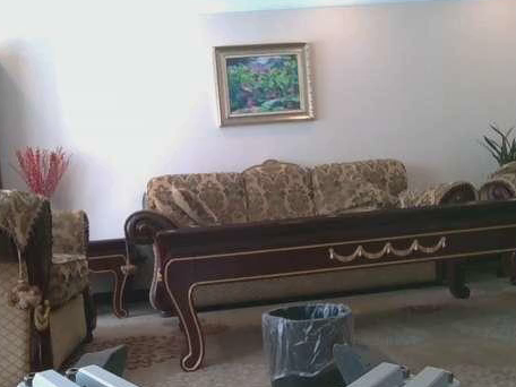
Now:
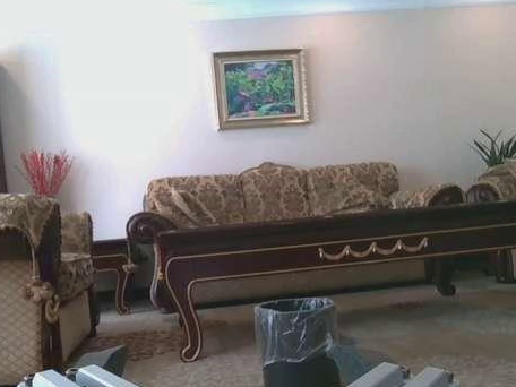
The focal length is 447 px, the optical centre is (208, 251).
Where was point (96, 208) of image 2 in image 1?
[94, 207]
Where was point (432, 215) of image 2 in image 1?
[447, 214]
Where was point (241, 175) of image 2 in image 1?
[244, 173]
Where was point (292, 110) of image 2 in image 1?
[296, 106]
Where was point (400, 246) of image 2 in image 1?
[416, 246]
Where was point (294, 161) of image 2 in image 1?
[299, 158]
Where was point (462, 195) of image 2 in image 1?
[474, 193]
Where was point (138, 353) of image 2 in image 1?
[136, 361]
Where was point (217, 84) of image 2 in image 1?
[219, 79]
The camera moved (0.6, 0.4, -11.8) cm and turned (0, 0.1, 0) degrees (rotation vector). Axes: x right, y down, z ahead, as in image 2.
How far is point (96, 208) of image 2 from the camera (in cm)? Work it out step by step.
In image 1: (94, 207)
Lens distortion: small
With the camera's turn undone = (94, 207) rotated by (0, -0.1, 0) degrees = (93, 207)
Disparity in x = 93 - 96 = -3 px, too small to triangulate
Depth by eye ~ 362.1 cm
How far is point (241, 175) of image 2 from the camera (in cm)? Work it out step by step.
In image 1: (244, 173)
Lens distortion: small
With the camera's turn undone = (244, 173) rotated by (0, -0.1, 0) degrees = (243, 173)
Disparity in x = 243 - 241 = 2 px, too small to triangulate
Depth by eye ~ 356.9 cm
